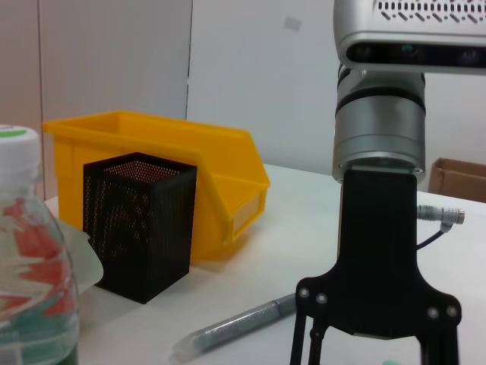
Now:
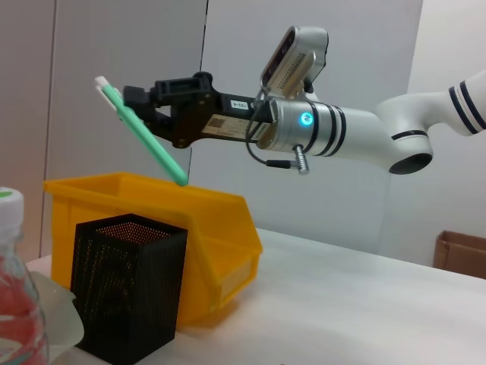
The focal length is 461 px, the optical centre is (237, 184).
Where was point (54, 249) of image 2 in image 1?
[60, 191]
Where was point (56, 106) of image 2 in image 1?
[47, 41]
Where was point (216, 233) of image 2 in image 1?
[222, 169]
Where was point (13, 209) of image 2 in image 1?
[30, 148]
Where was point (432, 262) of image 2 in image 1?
[428, 188]
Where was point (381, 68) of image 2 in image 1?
out of view
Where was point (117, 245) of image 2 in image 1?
[128, 185]
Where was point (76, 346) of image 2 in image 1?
[95, 285]
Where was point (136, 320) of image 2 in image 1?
[152, 257]
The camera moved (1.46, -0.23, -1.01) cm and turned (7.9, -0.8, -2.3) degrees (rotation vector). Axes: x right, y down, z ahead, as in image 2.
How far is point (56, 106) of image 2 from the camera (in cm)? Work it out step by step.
Match in image 1: (47, 41)
Lens distortion: small
With the camera's turn undone = (47, 41) rotated by (-7.9, 0.8, 2.3) degrees = (65, 102)
Parallax in x = 65 - 56 = 9 px, too small to triangulate
Depth: about 59.3 cm
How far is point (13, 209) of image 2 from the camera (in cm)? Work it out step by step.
Match in image 1: (30, 148)
Lens distortion: small
With the camera's turn undone = (30, 148) rotated by (-7.9, 0.8, 2.3) degrees = (39, 204)
Parallax in x = 39 - 13 = 26 px
Pixels from centre = 39 - 237 = -198 px
Depth = (focal length * move right - pixels from centre * move ahead) / parallax = (461 * 1.46 - (-198) * (-1.01)) / 26 = (673.06 - 199.98) / 26 = 473.08 / 26 = 18.2 cm
